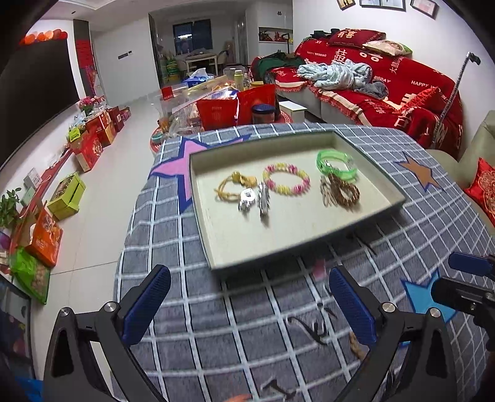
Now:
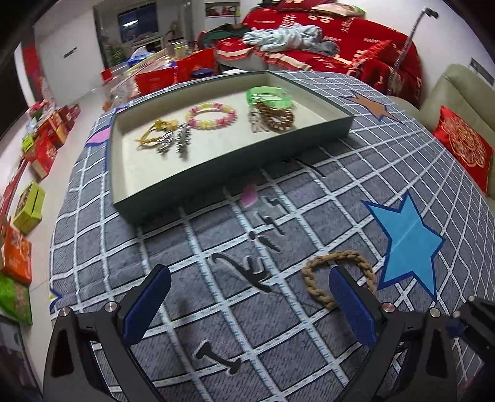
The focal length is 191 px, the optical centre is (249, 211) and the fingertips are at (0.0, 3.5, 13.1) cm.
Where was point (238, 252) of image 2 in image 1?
[308, 317]
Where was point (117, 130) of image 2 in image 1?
[192, 172]
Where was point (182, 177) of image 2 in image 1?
[271, 256]
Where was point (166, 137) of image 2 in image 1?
[246, 194]
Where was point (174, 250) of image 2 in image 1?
[257, 309]
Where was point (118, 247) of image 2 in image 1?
[202, 297]
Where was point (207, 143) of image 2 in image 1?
[286, 212]
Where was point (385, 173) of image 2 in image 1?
[422, 252]
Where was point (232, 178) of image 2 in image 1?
[306, 251]
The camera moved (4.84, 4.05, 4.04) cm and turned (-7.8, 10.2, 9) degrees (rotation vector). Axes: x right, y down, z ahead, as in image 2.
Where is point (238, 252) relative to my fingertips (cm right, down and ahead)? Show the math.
Match in image 1: (308, 317)
Lens distortion: too large to triangulate
Estimated depth: about 13.9 cm
Right of the camera = (x - centre x) * depth / focal length = (238 - 249) * 13.9 / 191 = -0.8 cm
Down from the camera = (y - centre y) * depth / focal length = (252 - 211) * 13.9 / 191 = 3.0 cm
Offset = (right, down, depth) - fingertips = (-0.8, 3.0, 13.9) - (0.0, 3.5, 13.1) = (-0.8, -0.5, 0.8) cm
Between the fingers? maybe
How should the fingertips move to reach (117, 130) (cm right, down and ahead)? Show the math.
Match in image 1: (192, 172)
Lens distortion: too large to triangulate
Estimated depth: about 21.9 cm
Right of the camera: about -19.9 cm
Down from the camera: about -12.2 cm
Offset = (right, down, depth) - fingertips = (-19.9, -12.2, 21.9) - (0.0, 3.5, 13.1) = (-19.9, -15.7, 8.8) cm
Between the fingers? no
